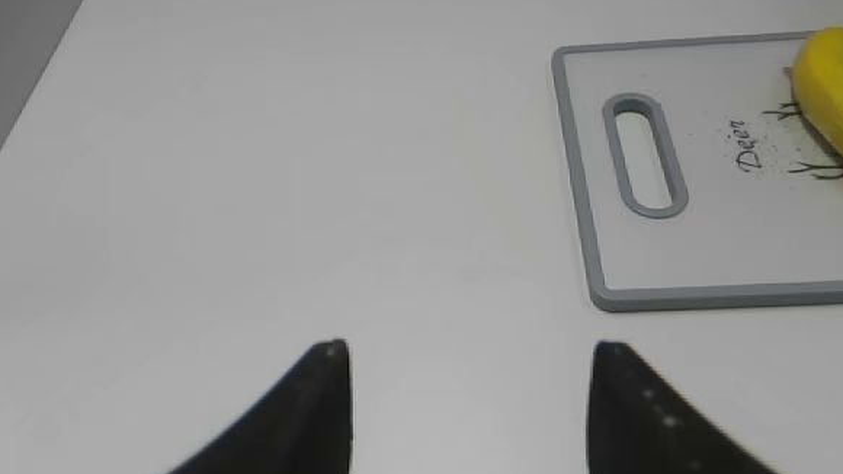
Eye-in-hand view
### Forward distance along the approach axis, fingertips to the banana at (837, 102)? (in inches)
Estimated 12.9 inches.

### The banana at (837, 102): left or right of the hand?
Pretty sure it's right.

